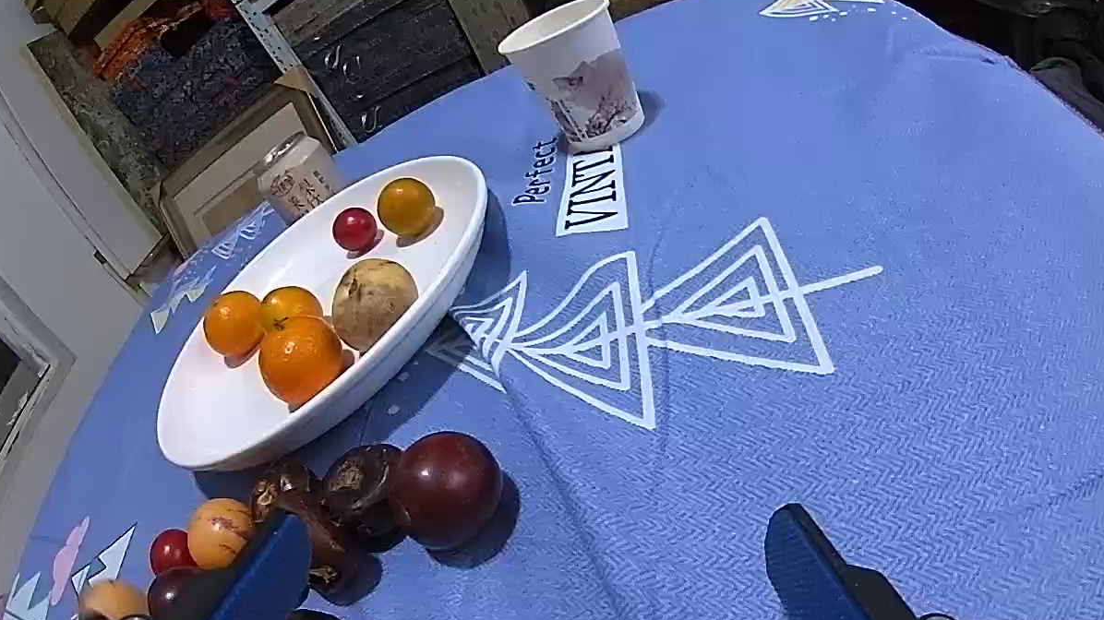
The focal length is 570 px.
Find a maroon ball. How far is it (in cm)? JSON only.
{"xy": [447, 489], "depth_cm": 17.2}
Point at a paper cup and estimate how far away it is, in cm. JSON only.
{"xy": [579, 69], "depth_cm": 29.9}
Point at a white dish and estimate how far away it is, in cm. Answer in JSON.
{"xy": [214, 415], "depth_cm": 32.4}
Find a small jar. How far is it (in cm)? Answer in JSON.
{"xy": [297, 177], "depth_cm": 40.6}
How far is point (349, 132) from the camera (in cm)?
136.9
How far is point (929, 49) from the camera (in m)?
0.25
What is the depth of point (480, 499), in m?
0.17
